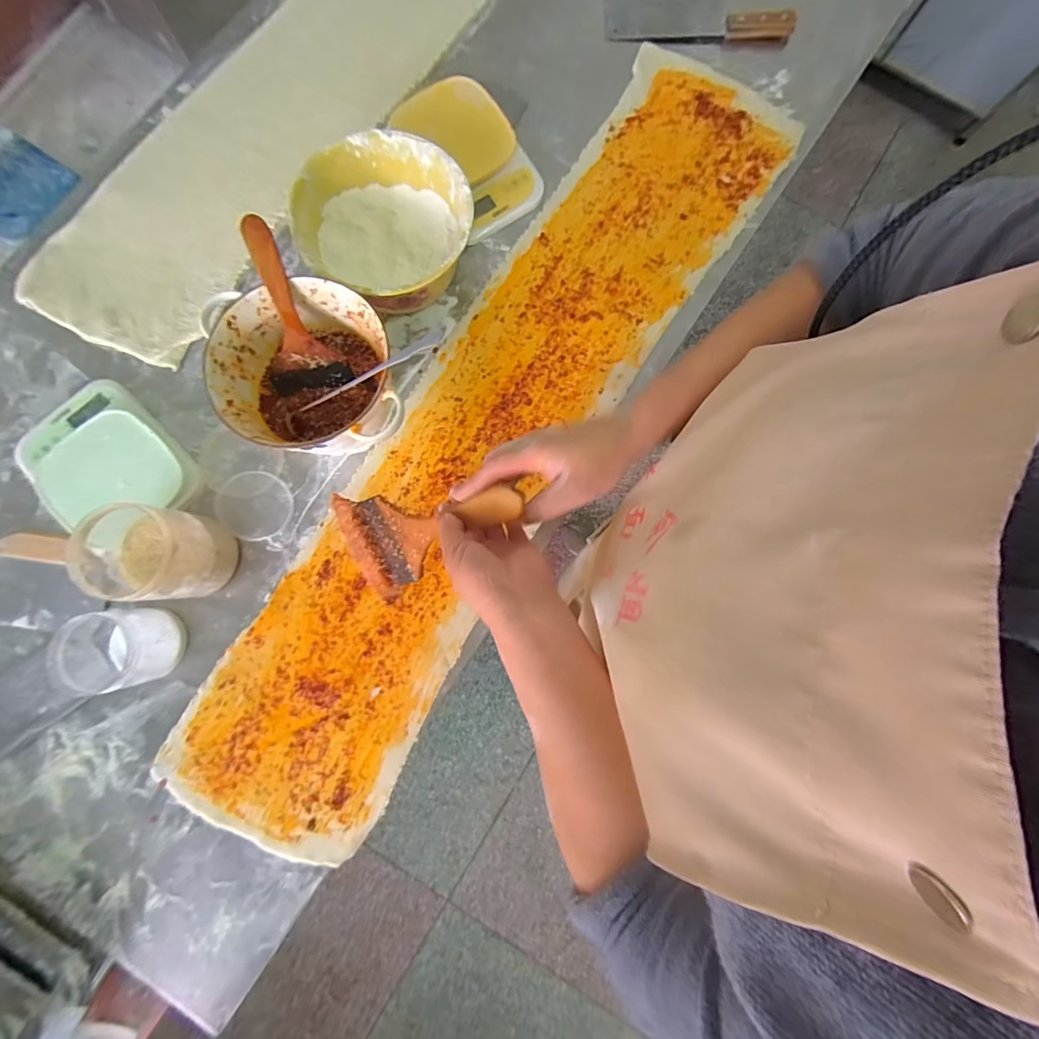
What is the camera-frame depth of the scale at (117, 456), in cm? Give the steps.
Edges: (85, 385), (181, 507)
True size across the line of sight ≈ 18.1 cm
Size in the image = √((181 − 85)² + (507 − 385)²) = 155 px
Focal length ≈ 460 px
Depth = focal length × true size ÷ size in the image = 460 × 18.1 ÷ 155 = 53.7 cm
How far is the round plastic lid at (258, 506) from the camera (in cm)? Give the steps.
Edges: (212, 506), (294, 506)
True size across the line of sight ≈ 9.9 cm
Size in the image = 294 − 212 = 82 px
Depth = focal length × true size ÷ size in the image = 460 × 9.9 ÷ 82 = 55.5 cm
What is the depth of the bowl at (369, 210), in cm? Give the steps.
Edges: (384, 128), (384, 313)
True size across the line of sight ≈ 22.8 cm
Size in the image = 313 − 128 = 185 px
Depth = focal length × true size ÷ size in the image = 460 × 22.8 ÷ 185 = 56.7 cm
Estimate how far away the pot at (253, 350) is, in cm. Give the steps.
Edges: (204, 356), (389, 356)
True size across the line of sight ≈ 21.7 cm
Size in the image = 389 − 204 = 185 px
Depth = focal length × true size ÷ size in the image = 460 × 21.7 ÷ 185 = 54.0 cm
